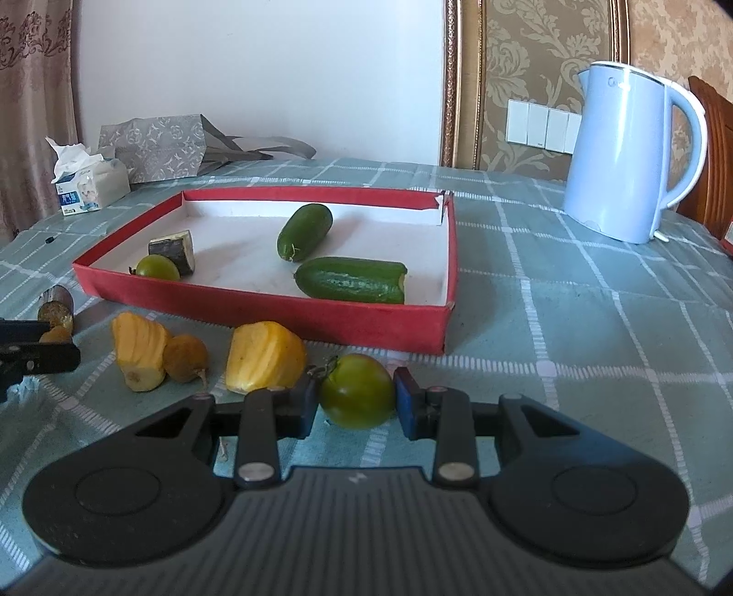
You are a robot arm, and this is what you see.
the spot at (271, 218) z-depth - 35.6 cm.
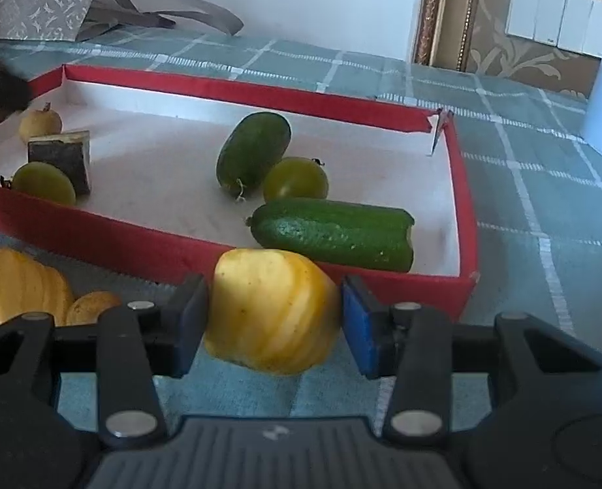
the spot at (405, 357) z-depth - 8.0 cm.
